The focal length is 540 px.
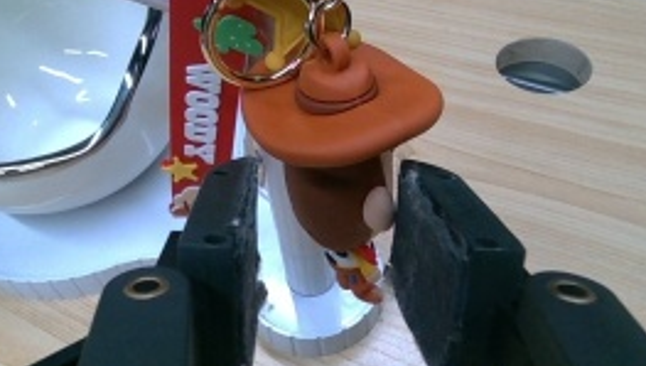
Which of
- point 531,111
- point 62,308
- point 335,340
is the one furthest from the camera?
point 531,111

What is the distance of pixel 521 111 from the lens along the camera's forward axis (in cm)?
28.6

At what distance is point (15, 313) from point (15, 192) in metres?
0.065

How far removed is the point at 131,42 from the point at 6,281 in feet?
0.415

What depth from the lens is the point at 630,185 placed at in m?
0.251

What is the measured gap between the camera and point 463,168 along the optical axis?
26.4 centimetres

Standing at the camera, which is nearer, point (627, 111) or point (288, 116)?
point (288, 116)

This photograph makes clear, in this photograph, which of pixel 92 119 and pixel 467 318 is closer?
pixel 467 318

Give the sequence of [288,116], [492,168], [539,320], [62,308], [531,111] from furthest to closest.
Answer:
[531,111], [492,168], [62,308], [288,116], [539,320]

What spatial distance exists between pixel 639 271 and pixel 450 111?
0.116m

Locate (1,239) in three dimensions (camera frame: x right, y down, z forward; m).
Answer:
(-0.152, 0.027, 0.240)

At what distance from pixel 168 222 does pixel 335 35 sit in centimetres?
16.2

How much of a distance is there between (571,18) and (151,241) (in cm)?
27.8

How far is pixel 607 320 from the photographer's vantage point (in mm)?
65

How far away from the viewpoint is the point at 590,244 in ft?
0.763

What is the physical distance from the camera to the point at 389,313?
0.218 meters

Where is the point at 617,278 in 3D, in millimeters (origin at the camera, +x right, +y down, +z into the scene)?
(118, 38, 222)

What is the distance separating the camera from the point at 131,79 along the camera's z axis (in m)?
0.198

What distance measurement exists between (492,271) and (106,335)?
0.050 m

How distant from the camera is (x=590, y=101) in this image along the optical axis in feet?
0.942

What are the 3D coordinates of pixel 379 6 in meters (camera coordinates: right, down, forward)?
(0.037, -0.118, 0.361)

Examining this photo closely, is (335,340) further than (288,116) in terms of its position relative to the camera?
Yes

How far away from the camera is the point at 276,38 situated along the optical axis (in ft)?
0.342
